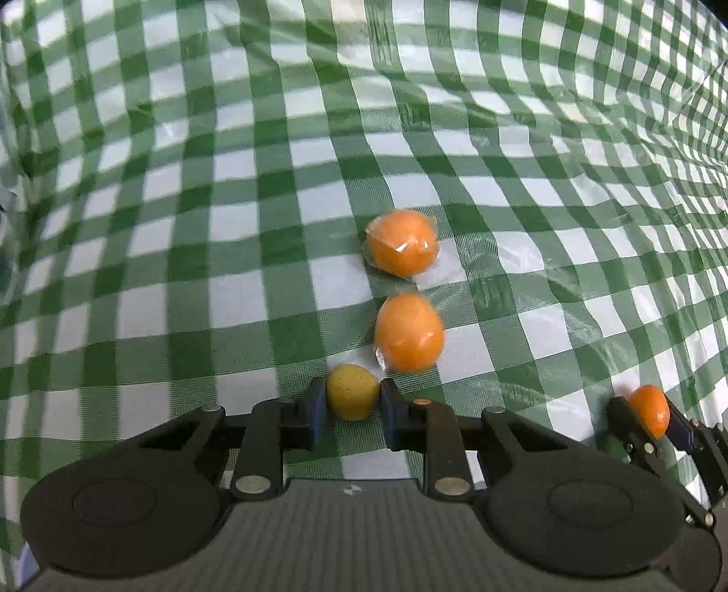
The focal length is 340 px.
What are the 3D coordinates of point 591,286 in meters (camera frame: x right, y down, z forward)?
(0.170, -0.013, 0.201)

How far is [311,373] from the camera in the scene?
0.17 m

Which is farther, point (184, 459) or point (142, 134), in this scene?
point (142, 134)

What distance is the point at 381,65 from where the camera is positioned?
254 millimetres

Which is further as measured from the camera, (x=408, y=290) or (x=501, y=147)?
(x=501, y=147)

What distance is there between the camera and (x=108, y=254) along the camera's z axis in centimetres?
18.9

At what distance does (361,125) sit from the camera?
251 millimetres

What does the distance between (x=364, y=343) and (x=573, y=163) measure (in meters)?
0.27

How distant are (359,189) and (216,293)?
0.12m

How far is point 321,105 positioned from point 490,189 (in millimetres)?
155

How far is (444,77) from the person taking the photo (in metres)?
0.27

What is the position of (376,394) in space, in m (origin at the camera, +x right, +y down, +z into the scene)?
(0.009, 0.038, 0.140)

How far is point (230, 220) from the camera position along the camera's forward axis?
208mm

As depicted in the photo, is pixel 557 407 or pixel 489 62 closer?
pixel 557 407

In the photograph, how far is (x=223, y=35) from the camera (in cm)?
21.3

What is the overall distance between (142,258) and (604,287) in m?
0.32

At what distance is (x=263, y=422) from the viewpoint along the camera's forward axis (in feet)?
0.28

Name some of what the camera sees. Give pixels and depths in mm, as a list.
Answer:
- small yellow fruit (351, 397): 136 mm
